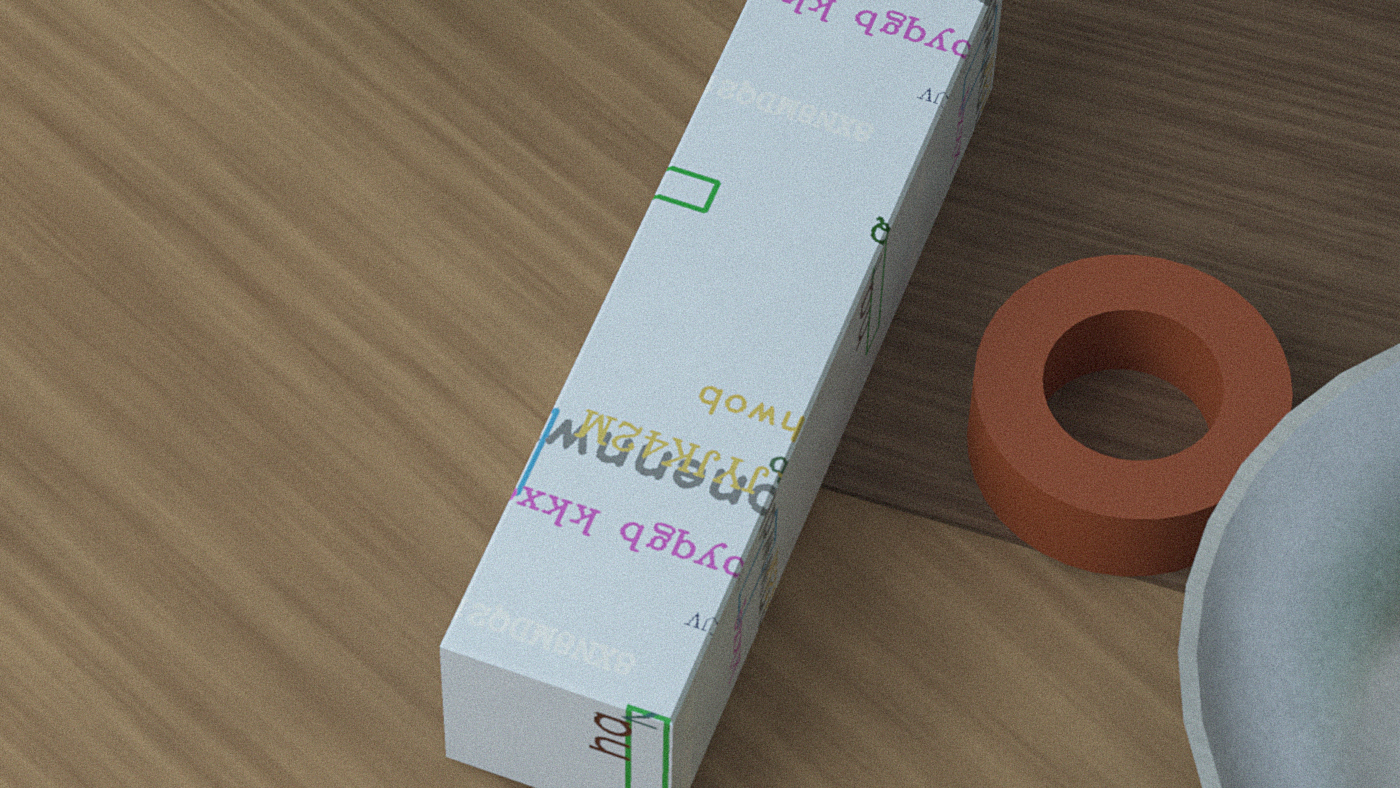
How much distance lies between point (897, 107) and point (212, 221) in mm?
131

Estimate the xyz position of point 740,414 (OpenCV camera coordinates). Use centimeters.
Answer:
(0.7, 0.3, 78.2)

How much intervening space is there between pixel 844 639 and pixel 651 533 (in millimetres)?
53

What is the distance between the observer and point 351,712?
79.5 centimetres

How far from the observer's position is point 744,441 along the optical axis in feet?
2.556

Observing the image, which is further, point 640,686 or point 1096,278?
point 1096,278

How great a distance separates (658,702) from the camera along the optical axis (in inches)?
29.55

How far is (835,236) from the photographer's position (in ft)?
2.634

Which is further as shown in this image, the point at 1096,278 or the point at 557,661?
the point at 1096,278

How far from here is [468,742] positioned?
0.780m

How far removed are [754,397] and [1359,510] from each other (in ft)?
0.348

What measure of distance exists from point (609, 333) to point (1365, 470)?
0.433ft

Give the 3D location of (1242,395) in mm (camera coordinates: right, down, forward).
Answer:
(95, 0, 810)

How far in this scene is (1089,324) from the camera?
82.1 cm

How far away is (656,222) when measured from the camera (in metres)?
0.804

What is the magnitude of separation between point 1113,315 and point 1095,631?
5.8 centimetres

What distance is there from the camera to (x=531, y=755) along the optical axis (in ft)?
2.545

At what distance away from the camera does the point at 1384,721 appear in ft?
2.592

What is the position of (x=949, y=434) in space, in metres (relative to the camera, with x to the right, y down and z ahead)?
(0.045, 0.007, 0.827)

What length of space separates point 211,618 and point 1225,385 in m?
0.183
